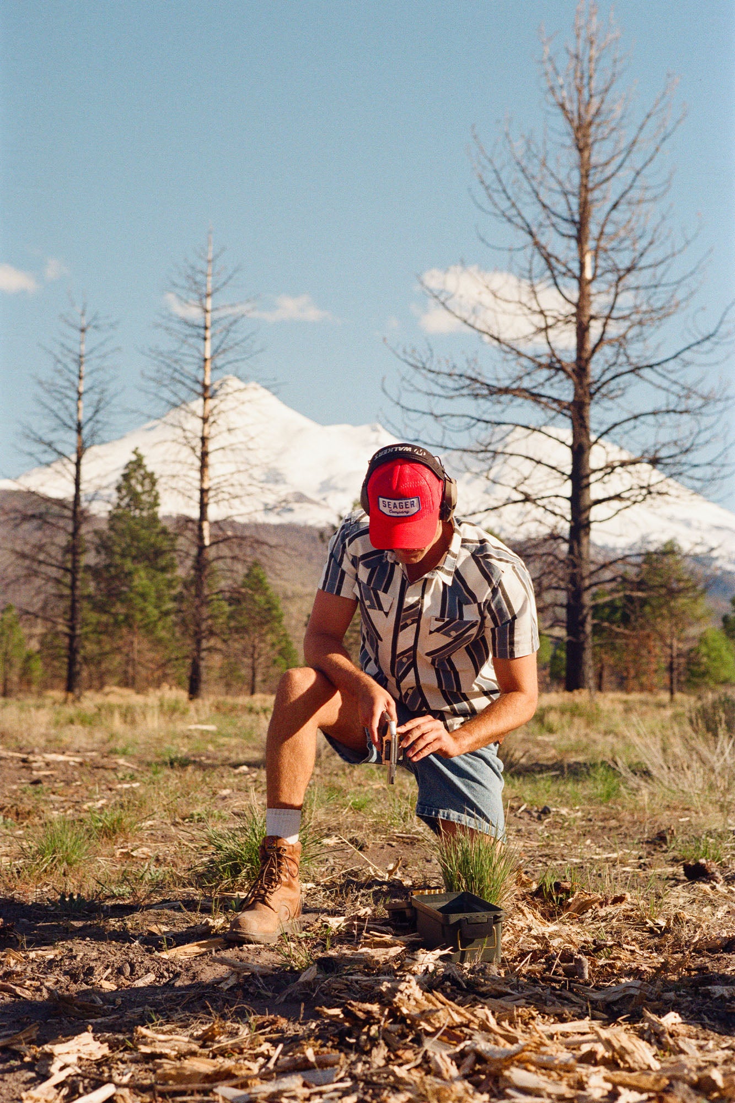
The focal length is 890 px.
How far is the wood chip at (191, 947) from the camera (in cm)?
301.0
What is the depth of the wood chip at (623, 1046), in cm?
215.2
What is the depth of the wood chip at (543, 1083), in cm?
197.7
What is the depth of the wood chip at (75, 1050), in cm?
224.8
